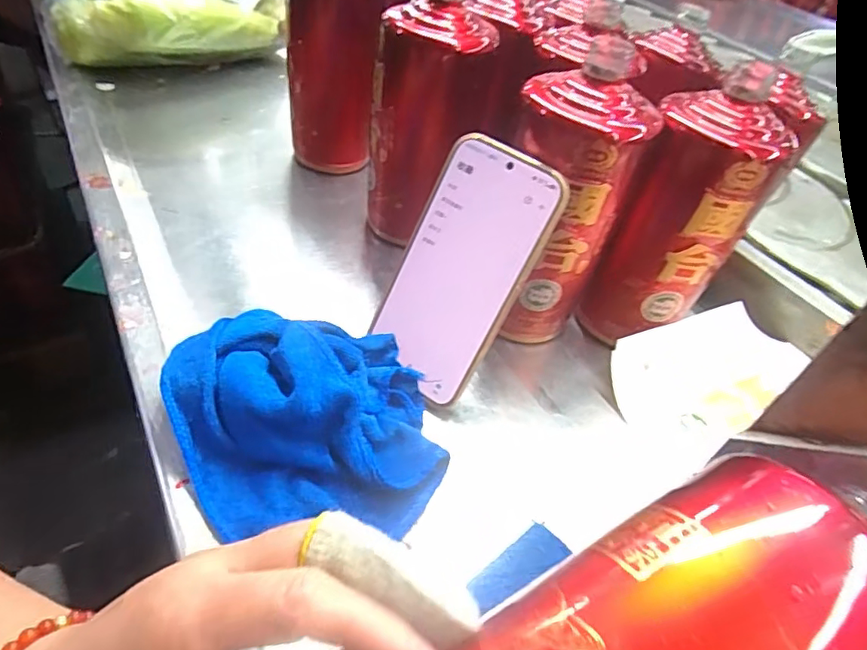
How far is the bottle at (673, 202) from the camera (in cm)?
36.0
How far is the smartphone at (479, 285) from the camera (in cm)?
33.1
